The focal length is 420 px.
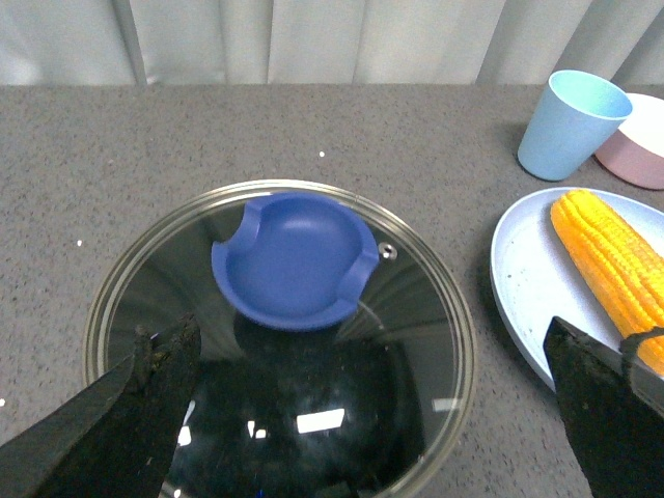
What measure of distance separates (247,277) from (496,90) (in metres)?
0.493

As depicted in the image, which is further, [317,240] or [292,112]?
[292,112]

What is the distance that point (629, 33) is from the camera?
20.42 inches

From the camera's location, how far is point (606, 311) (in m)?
0.301

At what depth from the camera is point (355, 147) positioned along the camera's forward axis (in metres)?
0.411

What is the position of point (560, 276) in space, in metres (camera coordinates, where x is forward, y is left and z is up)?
(0.333, -0.185, -0.017)

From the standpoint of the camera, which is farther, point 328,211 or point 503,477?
point 503,477

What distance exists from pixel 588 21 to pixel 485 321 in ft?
1.445

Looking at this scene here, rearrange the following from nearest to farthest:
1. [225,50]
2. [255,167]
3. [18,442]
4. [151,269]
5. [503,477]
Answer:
[18,442] < [151,269] < [503,477] < [255,167] < [225,50]

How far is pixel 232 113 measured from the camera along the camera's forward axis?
418mm

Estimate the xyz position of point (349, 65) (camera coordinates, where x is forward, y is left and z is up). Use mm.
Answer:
(464, -20, 213)

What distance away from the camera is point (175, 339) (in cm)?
8.6

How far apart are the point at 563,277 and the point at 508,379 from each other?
0.107 m

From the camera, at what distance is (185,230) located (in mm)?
208

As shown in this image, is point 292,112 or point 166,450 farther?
point 292,112

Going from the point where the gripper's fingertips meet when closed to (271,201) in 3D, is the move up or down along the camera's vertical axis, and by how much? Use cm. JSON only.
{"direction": "up", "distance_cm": 4.3}

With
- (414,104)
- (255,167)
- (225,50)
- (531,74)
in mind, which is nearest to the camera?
(255,167)

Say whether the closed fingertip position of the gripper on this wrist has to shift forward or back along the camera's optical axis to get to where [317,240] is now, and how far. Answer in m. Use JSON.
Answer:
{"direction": "forward", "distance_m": 0.065}

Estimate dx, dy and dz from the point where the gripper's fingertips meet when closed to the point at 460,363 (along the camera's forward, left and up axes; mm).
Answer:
(87, -50, -28)

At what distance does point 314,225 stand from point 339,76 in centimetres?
35.9

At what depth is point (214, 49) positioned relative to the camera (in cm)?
41.8

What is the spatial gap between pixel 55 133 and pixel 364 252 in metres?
0.351

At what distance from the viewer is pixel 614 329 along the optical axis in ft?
0.990

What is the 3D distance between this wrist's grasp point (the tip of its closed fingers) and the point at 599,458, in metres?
0.052

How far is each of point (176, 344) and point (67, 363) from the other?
0.211 m

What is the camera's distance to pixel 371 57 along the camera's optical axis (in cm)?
46.6

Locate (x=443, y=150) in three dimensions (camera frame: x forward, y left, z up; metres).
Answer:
(0.429, -0.116, 0.108)
